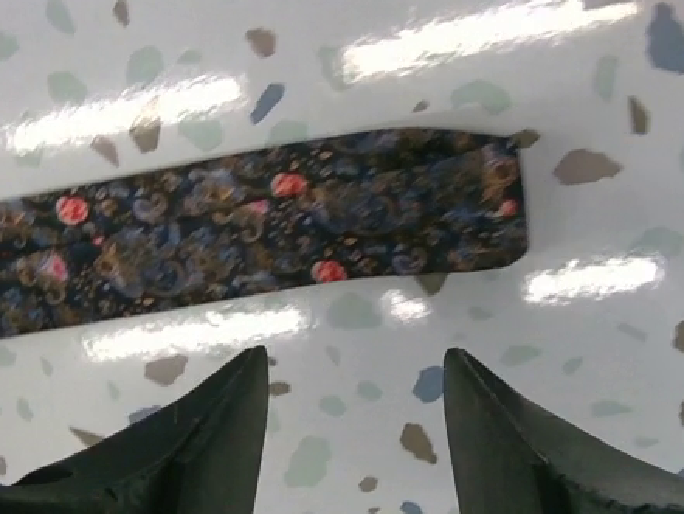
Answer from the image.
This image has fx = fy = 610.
distant one of the spot at pixel <563, 257>, the spot at pixel <135, 384> = The spot at pixel <135, 384>
distant one of the spot at pixel <469, 420>, the spot at pixel <680, 402> = The spot at pixel <680, 402>
the spot at pixel <36, 292> depth value = 245mm
the spot at pixel <135, 384> distance from the spot at pixel <680, 402> = 211mm
the spot at pixel <89, 166> camera range = 235mm
the spot at pixel <107, 306> distance from lens = 240mm
